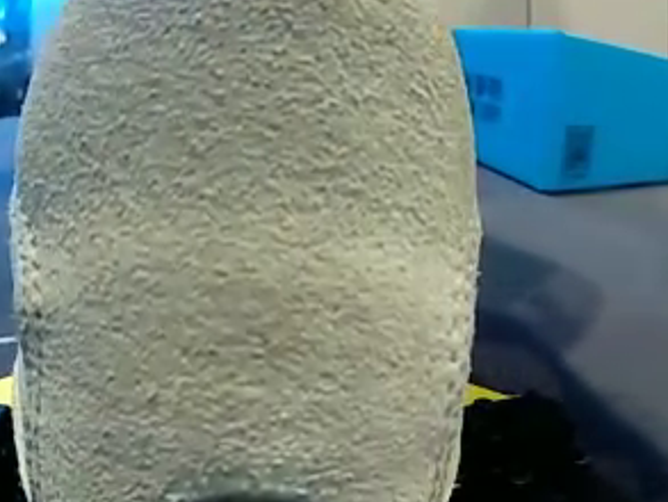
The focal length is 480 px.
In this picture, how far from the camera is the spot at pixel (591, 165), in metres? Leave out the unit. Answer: 0.412
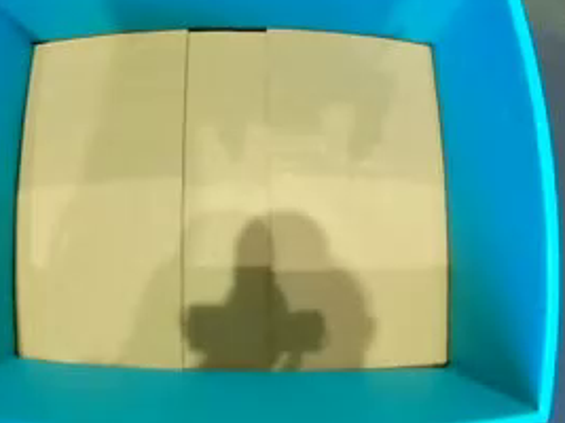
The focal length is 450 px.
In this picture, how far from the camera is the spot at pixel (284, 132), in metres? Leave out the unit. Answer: 0.350
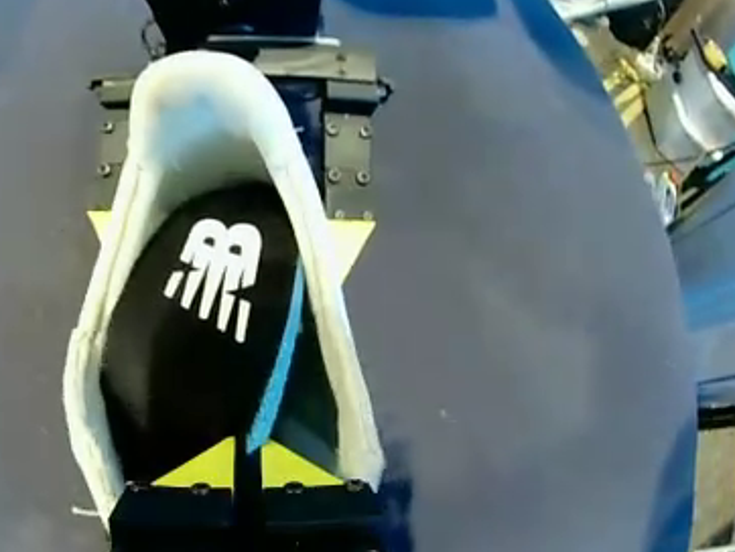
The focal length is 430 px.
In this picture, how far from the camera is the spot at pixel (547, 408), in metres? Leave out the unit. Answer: 0.224
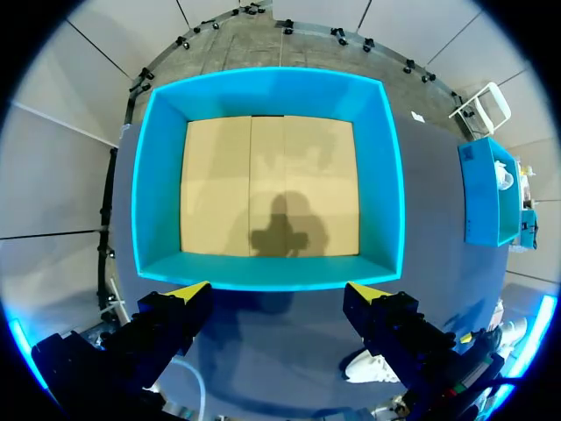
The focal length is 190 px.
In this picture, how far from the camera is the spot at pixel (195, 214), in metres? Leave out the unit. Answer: 0.339
